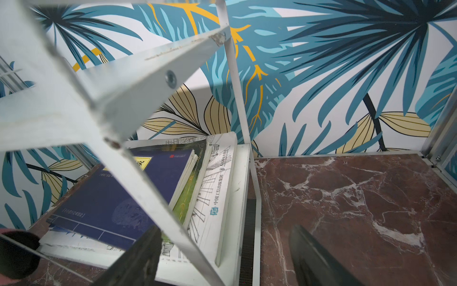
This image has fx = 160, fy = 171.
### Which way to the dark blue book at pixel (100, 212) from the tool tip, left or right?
left

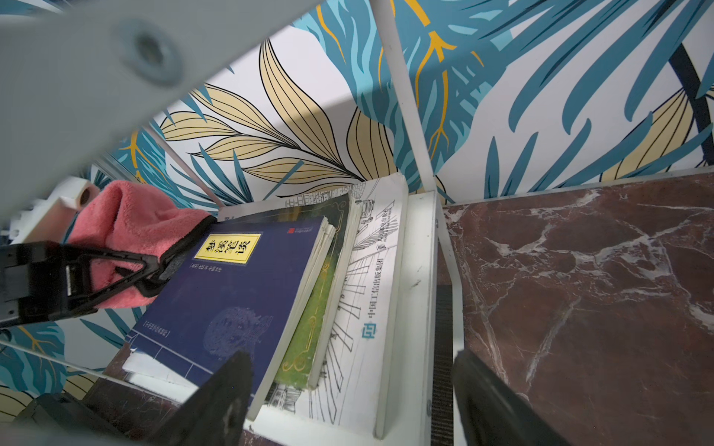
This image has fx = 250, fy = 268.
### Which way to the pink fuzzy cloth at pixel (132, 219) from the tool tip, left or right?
left

